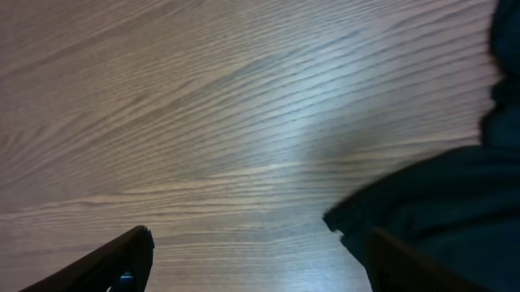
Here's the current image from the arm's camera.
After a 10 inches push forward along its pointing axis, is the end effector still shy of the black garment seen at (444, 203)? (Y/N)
N.
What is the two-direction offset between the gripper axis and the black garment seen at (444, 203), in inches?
Right 7.0 inches / down 3.3 inches.
